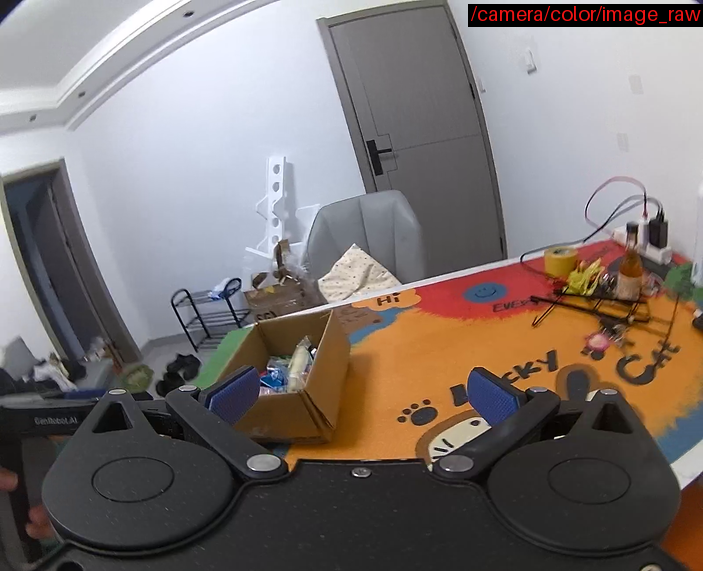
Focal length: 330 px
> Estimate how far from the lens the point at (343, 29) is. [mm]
1648
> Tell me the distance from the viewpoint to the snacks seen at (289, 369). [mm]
497
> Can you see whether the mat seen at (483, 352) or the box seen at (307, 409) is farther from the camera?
mat
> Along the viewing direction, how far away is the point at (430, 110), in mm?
1864
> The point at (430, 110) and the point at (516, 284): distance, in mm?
1674
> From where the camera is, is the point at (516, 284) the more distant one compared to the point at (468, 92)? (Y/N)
N
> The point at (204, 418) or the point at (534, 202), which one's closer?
point at (204, 418)
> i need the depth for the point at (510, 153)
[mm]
1629
